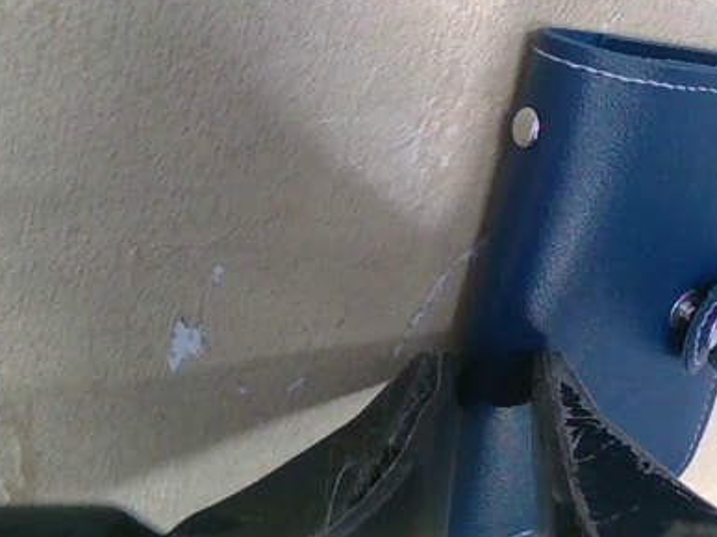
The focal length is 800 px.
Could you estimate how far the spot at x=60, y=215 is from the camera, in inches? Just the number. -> 4.5
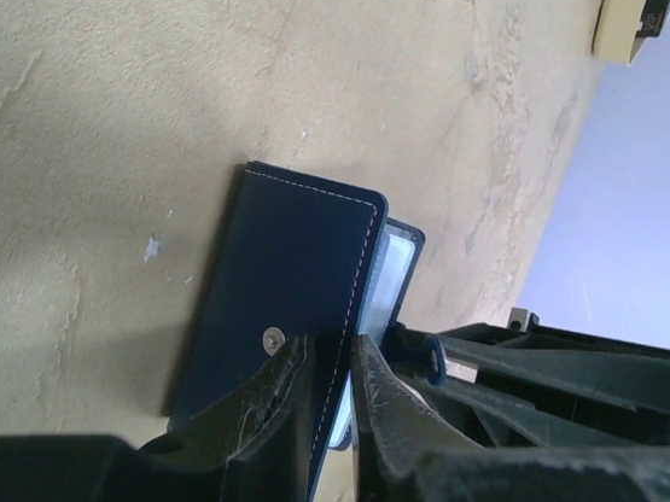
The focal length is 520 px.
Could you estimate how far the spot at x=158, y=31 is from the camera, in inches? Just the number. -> 5.7
